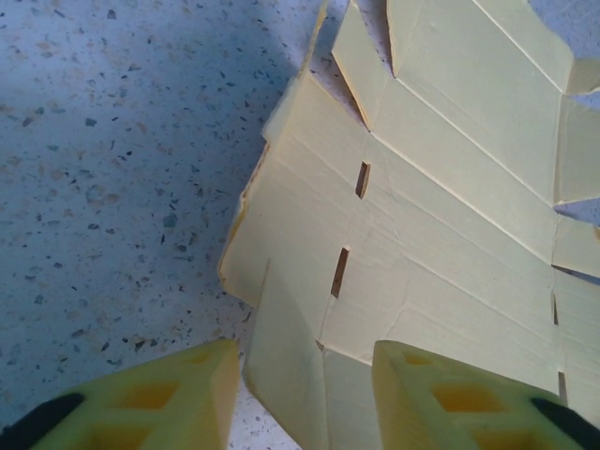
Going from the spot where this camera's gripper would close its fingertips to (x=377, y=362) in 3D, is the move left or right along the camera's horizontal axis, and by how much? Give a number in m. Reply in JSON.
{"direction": "right", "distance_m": 0.017}

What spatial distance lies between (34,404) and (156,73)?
0.107 m

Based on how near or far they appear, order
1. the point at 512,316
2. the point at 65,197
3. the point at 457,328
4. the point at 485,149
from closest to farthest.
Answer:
the point at 65,197 < the point at 457,328 < the point at 512,316 < the point at 485,149

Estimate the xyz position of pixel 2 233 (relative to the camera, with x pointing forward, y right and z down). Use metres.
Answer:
(0.098, -0.081, 0.003)

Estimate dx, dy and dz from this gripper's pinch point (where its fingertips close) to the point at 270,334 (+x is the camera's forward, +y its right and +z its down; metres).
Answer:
(0.009, -0.009, -0.004)

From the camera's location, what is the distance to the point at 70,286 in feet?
0.339

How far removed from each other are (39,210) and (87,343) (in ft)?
0.132

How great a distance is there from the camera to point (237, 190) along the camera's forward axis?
0.134 m

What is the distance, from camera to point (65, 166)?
108 millimetres

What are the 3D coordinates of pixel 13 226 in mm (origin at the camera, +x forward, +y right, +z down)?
(100, -79, 1)

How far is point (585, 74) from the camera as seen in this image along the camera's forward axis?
30.7 centimetres

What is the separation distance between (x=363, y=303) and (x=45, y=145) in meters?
0.116

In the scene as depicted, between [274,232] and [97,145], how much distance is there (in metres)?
0.062

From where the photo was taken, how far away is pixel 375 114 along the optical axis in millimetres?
171

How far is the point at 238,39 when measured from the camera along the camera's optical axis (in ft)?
0.481

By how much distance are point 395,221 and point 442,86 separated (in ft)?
0.316

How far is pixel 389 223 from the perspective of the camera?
15.6 cm

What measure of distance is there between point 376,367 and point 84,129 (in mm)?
110

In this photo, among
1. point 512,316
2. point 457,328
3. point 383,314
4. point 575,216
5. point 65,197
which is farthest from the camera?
point 575,216

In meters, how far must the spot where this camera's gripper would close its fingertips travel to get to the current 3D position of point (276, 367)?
0.010

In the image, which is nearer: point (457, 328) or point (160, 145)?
point (160, 145)

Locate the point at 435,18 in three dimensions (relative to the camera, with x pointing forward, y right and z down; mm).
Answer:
(215, 81, -123)

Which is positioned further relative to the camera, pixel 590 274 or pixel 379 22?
pixel 590 274

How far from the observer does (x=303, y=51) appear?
16.3 cm

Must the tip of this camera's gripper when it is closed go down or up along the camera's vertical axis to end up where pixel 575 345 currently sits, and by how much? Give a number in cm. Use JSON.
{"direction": "down", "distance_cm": 3.4}

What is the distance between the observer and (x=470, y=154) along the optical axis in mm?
201

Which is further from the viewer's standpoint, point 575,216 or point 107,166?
point 575,216
